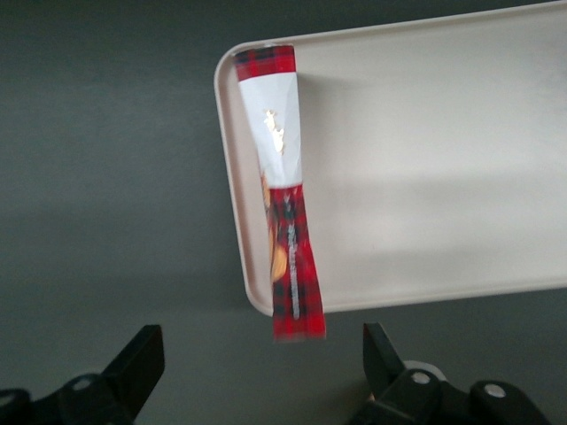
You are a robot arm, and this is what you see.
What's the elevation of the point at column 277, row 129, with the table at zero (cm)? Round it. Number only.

10

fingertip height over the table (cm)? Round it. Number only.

19

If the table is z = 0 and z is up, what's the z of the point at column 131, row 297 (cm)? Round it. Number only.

0

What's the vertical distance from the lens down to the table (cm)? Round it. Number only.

34

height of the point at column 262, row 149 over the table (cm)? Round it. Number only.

10

